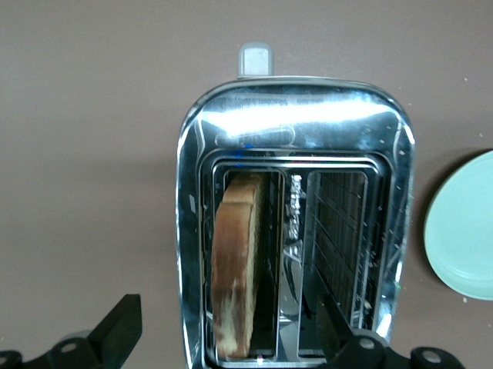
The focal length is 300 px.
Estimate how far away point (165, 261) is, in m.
0.391
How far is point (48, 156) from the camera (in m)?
0.360
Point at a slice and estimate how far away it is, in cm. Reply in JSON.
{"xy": [236, 260], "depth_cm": 15.1}
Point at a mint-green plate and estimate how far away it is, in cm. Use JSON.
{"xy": [459, 218], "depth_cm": 37.5}
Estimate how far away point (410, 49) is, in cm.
33.8
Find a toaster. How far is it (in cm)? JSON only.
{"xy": [329, 141], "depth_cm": 17.6}
